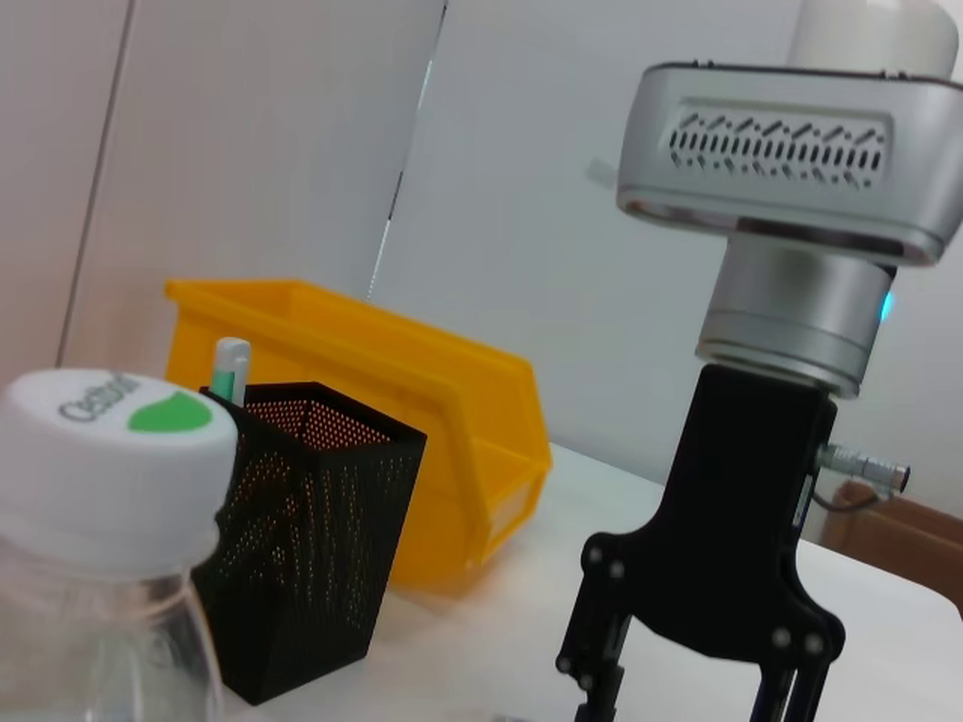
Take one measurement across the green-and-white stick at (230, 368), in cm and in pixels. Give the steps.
Real span: about 2.7 cm
Edge pixels: (226, 399), (236, 337)
Apparent span = sqrt((236 - 226)^2 + (399 - 337)^2) = 63 px
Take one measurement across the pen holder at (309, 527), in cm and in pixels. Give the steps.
Real span: about 13.6 cm
Edge pixels: (302, 684), (315, 383)
Apparent span = sqrt((315 - 302)^2 + (684 - 383)^2) = 301 px
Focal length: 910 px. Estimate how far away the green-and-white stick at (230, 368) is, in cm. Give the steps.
Distance from the camera = focal length * real span / apparent span = 910 * 2.7 / 63 = 39.0 cm
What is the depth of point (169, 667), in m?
0.136
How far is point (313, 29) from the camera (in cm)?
71.3
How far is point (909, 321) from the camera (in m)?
2.554
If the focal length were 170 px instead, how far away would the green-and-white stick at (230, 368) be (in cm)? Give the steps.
Distance from the camera = focal length * real span / apparent span = 170 * 2.7 / 63 = 7.3 cm
